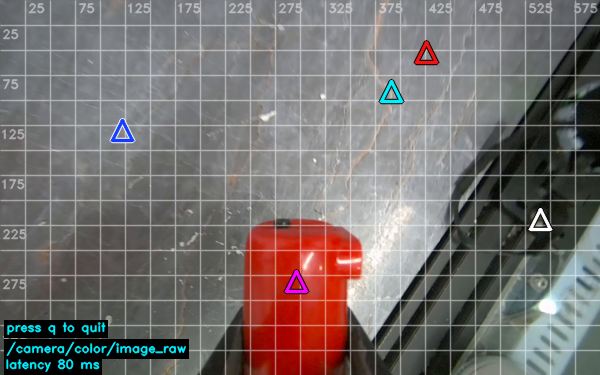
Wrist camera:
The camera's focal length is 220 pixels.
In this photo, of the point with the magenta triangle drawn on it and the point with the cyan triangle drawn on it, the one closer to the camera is the point with the magenta triangle drawn on it.
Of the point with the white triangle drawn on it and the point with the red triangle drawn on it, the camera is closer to the point with the white triangle drawn on it.
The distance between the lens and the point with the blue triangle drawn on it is two hundred two millimetres.
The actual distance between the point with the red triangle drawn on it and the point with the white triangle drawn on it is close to one hundred sixty-eight millimetres.
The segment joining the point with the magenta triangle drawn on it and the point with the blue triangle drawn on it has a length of two hundred thirty millimetres.
